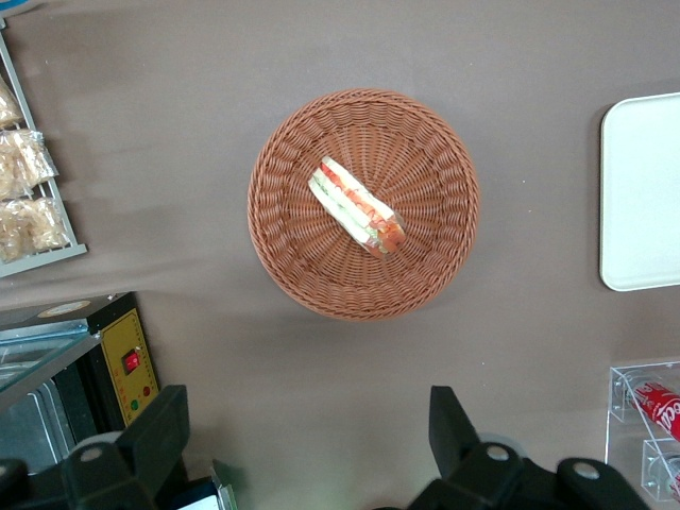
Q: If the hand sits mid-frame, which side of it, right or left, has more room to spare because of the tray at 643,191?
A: Left.
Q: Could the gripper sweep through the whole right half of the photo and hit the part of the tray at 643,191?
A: Yes.
